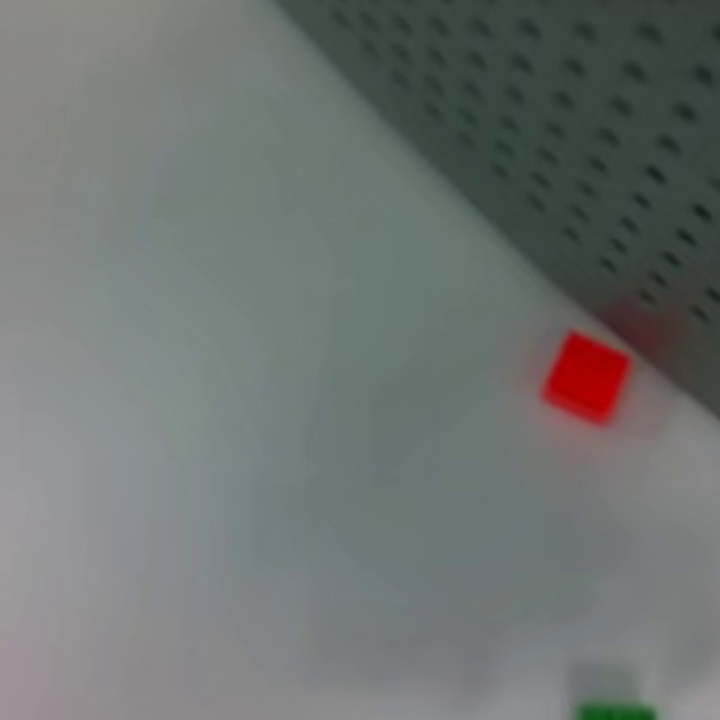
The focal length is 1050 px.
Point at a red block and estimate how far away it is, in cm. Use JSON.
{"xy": [589, 374], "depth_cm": 25.8}
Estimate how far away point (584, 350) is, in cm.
25.9
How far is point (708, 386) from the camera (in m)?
0.227
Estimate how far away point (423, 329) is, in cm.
26.9
